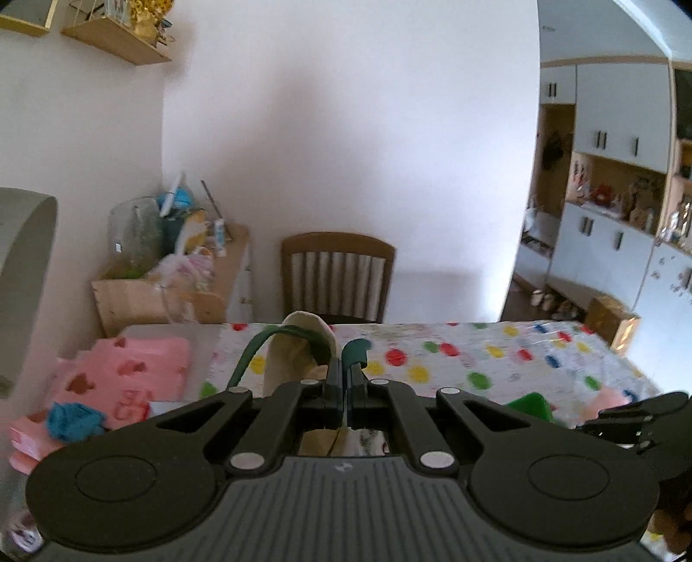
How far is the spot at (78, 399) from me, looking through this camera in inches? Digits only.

15.6

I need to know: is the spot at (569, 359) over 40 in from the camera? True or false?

False.

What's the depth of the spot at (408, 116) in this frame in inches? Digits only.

44.5

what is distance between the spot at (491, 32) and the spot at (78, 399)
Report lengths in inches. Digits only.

72.2

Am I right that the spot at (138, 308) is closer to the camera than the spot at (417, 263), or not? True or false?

True.

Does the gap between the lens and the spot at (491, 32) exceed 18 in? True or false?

True.

